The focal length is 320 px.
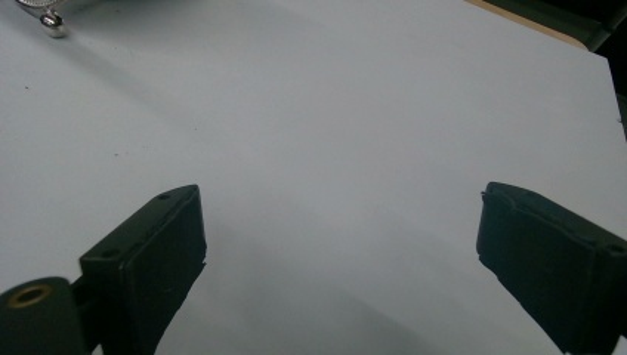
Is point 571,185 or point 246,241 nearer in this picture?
point 246,241

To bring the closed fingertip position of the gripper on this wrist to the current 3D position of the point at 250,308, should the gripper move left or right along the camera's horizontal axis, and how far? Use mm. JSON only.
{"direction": "left", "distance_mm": 31}

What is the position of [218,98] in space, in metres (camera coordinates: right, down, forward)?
(-0.052, -0.044, 0.177)

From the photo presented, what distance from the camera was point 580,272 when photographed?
0.063 m

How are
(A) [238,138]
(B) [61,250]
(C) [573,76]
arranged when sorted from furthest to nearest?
(C) [573,76]
(A) [238,138]
(B) [61,250]

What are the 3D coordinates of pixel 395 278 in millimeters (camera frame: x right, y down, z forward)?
(34, 42, 133)

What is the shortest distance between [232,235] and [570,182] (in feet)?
0.680

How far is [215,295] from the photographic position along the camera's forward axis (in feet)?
0.374

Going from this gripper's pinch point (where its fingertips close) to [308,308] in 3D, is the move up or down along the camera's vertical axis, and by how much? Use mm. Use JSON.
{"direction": "down", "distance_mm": 42}

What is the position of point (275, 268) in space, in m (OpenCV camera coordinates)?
(-0.014, 0.035, 0.125)

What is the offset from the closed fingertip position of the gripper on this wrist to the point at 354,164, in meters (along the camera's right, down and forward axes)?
(0.013, -0.013, 0.056)

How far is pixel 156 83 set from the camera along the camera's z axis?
0.174m

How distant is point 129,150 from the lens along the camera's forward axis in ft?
0.473

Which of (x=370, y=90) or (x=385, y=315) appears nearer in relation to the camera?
(x=385, y=315)

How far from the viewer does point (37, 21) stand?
18.6cm

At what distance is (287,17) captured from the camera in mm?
251

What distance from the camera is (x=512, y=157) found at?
20.3 centimetres

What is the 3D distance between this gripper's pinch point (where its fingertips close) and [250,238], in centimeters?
4.3

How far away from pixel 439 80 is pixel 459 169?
9.0cm

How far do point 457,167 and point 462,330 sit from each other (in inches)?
3.62

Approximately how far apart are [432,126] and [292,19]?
0.451 feet

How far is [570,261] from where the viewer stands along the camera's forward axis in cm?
6.5

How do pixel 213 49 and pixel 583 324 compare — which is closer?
pixel 583 324

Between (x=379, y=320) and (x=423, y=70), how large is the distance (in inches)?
7.64

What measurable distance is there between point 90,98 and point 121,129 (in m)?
0.027

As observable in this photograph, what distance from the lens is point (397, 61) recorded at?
0.245 m

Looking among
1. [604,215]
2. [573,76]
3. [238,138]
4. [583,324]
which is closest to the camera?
[583,324]
